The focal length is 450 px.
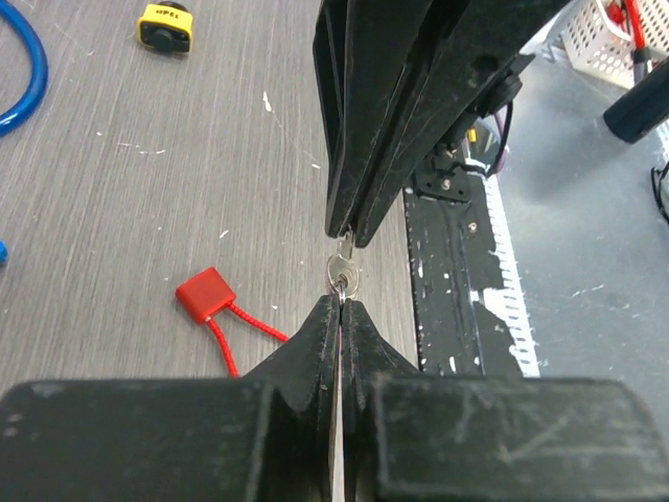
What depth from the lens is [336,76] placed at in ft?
0.52

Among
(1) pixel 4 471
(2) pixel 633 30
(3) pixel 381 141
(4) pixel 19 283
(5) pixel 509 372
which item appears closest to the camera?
(1) pixel 4 471

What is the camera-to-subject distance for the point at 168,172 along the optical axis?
0.40 metres

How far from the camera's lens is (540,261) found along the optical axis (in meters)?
0.50

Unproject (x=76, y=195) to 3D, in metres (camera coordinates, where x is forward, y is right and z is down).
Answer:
(0.358, -0.202, -0.044)

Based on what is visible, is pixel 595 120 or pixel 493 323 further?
pixel 595 120

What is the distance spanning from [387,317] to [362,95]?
0.30m

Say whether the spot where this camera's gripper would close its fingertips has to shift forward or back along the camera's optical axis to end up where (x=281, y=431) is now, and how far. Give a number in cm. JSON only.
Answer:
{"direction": "back", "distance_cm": 10.2}

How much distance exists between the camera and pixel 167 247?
0.36 meters

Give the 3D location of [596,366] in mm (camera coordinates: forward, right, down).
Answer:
(454, 269, 119)

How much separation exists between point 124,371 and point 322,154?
0.27 meters

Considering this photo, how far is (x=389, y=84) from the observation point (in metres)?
0.12

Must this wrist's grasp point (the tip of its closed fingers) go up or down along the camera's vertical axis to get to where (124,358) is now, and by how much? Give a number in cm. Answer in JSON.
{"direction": "down", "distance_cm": 5.5}

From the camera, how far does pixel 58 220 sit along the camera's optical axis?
343mm

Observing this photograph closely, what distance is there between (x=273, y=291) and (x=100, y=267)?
0.427ft

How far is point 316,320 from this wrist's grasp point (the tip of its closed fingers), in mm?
30

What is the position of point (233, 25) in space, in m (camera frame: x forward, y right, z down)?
(0.513, -0.114, -0.255)

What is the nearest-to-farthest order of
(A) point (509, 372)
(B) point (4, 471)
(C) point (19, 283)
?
1. (B) point (4, 471)
2. (C) point (19, 283)
3. (A) point (509, 372)

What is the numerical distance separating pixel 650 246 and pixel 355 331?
63.2 centimetres

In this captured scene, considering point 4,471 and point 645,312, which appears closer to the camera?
point 4,471

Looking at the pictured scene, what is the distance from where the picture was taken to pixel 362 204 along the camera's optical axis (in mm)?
157

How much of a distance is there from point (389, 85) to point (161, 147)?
331 mm

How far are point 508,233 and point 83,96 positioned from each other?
1.460 ft

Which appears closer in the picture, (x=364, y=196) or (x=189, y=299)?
(x=364, y=196)

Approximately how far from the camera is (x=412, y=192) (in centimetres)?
48.4

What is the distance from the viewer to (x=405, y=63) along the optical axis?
0.12 m

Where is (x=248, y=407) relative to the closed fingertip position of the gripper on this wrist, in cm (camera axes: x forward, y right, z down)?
(-11.5, -0.7, -0.7)
